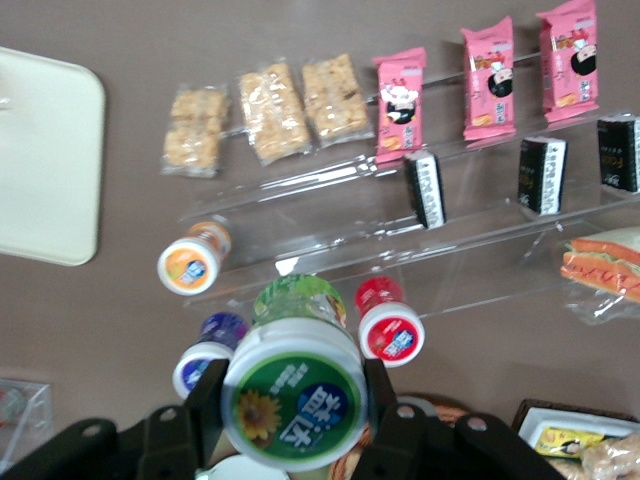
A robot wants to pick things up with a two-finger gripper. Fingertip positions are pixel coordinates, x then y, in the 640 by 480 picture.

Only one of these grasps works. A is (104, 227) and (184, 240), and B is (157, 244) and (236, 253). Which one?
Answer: B

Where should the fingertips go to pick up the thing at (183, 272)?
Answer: [[167, 234], [225, 282]]

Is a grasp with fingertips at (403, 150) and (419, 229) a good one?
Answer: Yes

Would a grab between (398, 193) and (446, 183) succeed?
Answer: Yes

